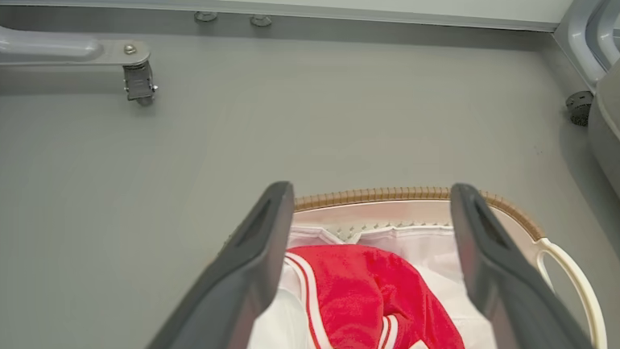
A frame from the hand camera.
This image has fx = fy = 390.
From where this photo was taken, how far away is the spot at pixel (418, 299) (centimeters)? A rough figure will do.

36

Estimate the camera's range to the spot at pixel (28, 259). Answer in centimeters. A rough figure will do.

48

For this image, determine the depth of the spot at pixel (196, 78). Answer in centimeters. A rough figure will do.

69

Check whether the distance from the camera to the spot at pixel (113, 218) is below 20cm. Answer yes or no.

no

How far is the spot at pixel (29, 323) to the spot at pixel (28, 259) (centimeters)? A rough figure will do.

8

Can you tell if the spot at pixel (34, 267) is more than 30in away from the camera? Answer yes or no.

no

